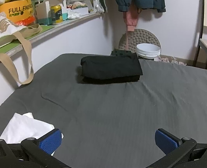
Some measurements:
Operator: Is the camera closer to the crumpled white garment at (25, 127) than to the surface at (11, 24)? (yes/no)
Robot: Yes
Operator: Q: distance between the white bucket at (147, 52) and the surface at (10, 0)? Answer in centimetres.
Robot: About 119.9 cm.
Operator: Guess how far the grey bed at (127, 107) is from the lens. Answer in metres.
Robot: The grey bed at (127, 107) sits about 0.416 m away.
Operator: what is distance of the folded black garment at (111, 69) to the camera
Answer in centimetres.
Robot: That's 50.5 cm.
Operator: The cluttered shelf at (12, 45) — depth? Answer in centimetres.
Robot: The camera is 48.9 cm from the cluttered shelf at (12, 45).
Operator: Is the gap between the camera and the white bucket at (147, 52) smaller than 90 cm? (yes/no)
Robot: No
